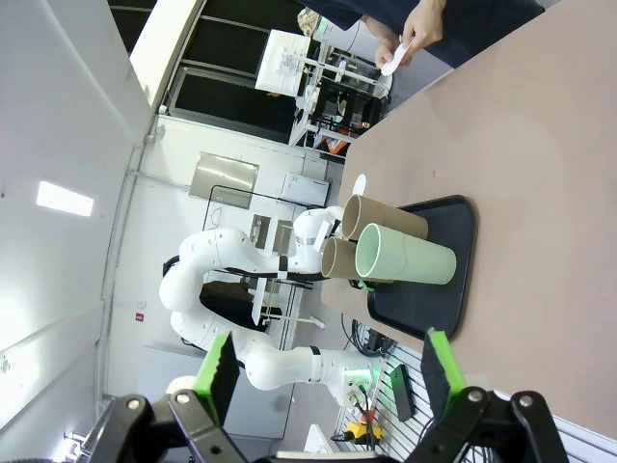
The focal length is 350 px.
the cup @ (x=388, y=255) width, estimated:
7.3 centimetres
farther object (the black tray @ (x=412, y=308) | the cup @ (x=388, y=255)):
the black tray
